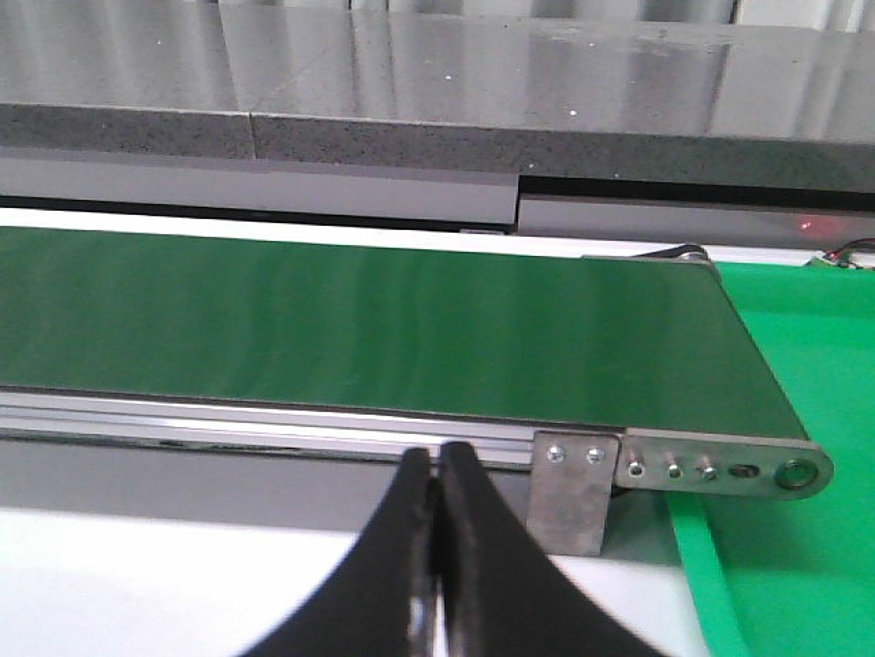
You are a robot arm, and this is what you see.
Would a rule saying the gripper must be to the left of the metal bracket, in the camera's view, be satisfied?
[a] yes
[b] no
[a]
Taking x to grow rightward, would the offset dx = x_object - x_centre for the metal bracket be positive or negative?
[a] negative
[b] positive
[b]
